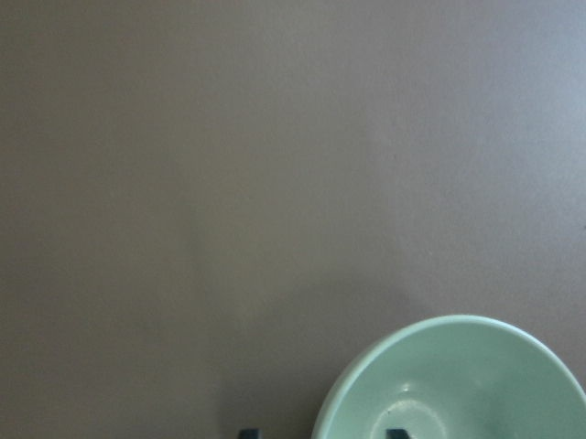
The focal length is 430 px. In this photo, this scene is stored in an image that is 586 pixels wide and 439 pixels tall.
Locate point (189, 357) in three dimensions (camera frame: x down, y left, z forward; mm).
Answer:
(71, 54, 224)

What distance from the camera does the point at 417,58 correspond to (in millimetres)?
288

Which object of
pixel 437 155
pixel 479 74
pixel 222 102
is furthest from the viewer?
pixel 479 74

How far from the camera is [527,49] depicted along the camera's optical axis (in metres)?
0.311

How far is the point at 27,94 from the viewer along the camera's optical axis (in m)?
0.229

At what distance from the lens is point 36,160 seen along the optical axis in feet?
0.738

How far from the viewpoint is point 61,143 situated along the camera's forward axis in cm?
22.9

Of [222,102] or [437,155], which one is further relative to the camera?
[437,155]

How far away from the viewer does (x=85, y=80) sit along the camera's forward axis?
0.776ft

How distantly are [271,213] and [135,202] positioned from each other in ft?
0.245

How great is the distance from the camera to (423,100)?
28.3 centimetres

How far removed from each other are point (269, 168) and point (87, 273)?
11.4cm

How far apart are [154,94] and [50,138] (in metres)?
0.060

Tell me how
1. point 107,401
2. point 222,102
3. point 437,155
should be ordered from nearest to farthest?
point 107,401 → point 222,102 → point 437,155

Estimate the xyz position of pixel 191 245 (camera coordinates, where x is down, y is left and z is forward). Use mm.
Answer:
(13, 56, 234)

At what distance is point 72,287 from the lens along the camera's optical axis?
218mm

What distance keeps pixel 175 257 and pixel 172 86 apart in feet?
0.326

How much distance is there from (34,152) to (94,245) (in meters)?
0.059

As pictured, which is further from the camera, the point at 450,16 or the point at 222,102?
the point at 450,16

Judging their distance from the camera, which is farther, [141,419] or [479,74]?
[479,74]

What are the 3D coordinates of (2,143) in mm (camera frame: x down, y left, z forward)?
(-42, 153, 223)

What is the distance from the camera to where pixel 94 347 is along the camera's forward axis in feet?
0.708

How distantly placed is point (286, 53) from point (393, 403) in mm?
216
